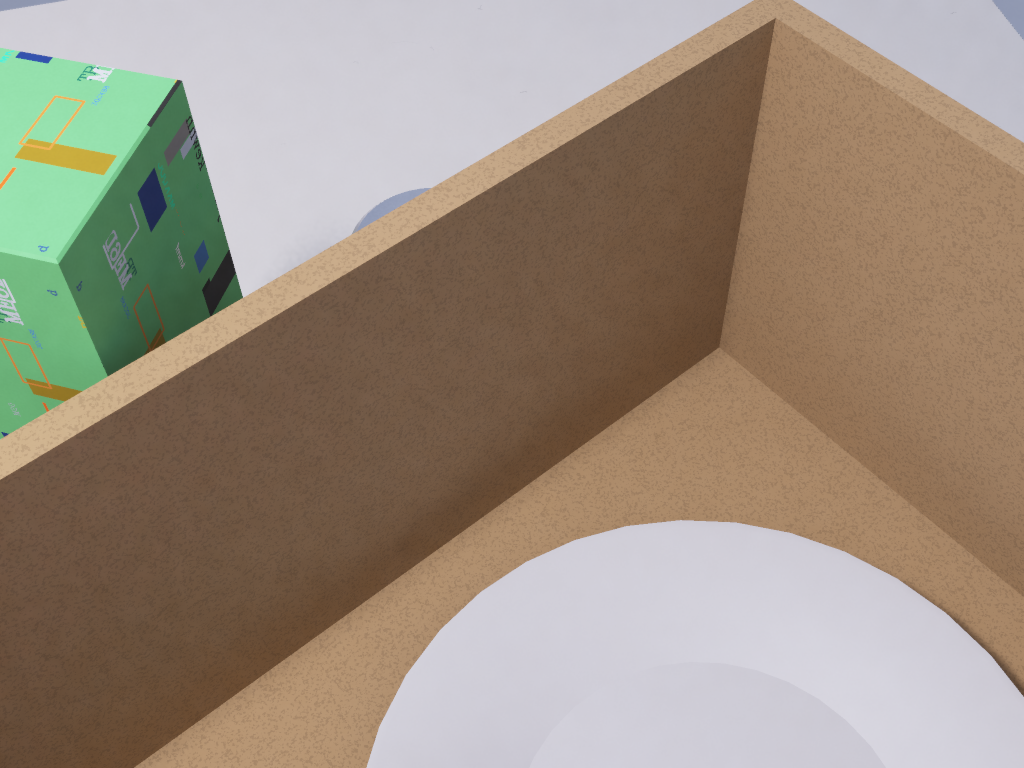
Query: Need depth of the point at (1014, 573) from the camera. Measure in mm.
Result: Maybe 467 mm.
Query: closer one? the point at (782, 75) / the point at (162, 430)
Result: The point at (162, 430), I think.
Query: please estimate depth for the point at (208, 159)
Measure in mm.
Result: Looks like 625 mm.
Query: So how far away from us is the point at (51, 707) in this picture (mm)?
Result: Roughly 383 mm from the viewpoint.
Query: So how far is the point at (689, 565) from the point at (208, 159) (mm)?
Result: I'd say 318 mm.
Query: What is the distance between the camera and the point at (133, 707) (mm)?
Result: 413 mm.
